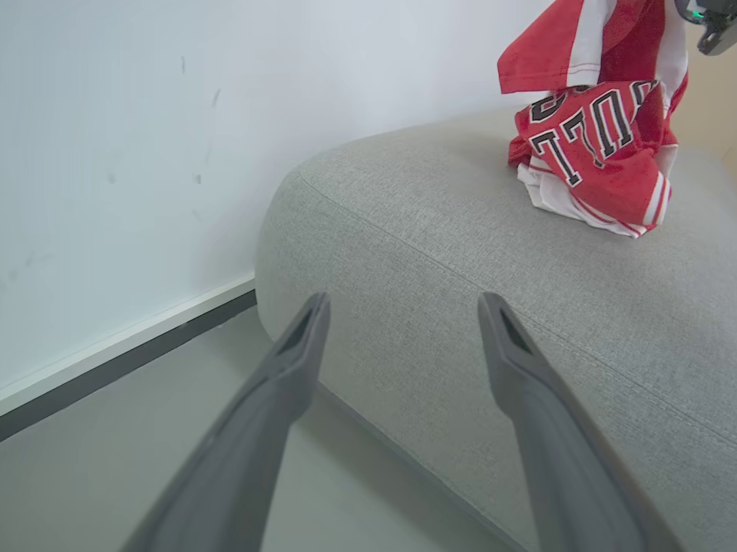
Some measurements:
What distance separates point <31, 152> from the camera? Estimated at 32.7 centimetres.
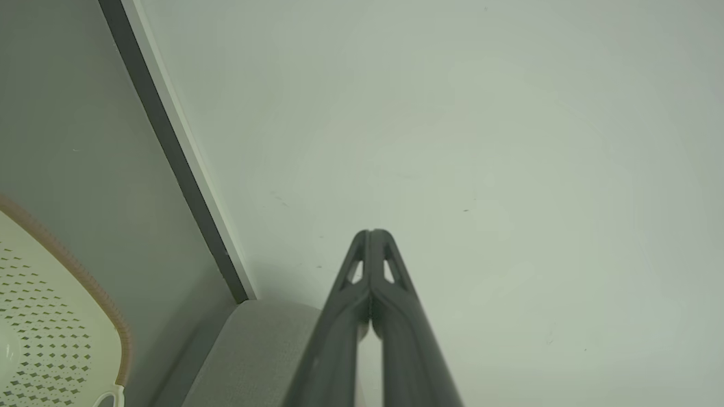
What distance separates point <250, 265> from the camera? Estimated at 58.8 centimetres.
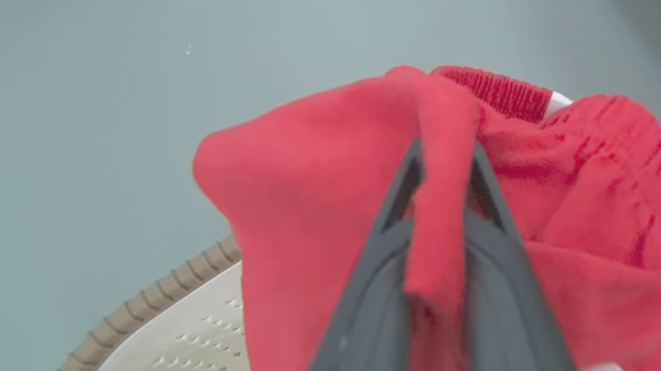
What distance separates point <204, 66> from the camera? Estimated at 40.9 centimetres.
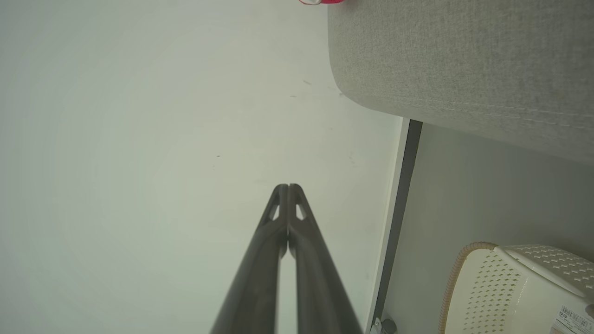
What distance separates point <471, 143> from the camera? Estimated at 49.8 centimetres.
